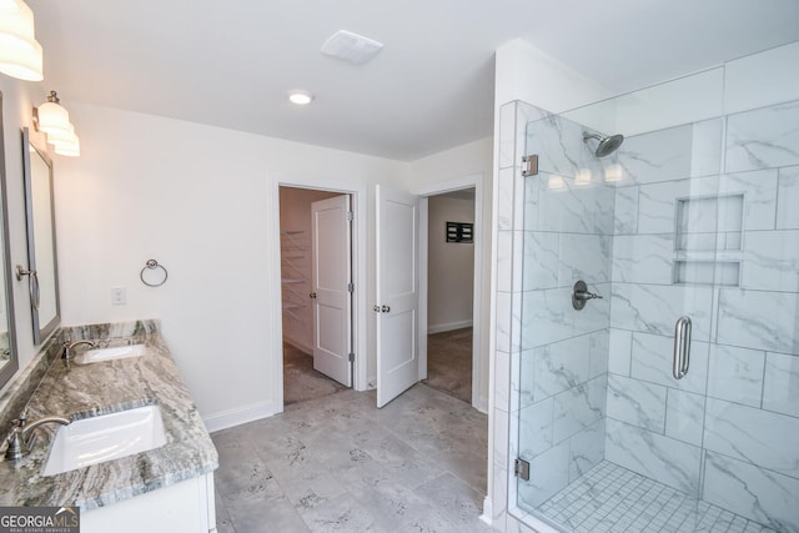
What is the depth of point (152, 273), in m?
2.539
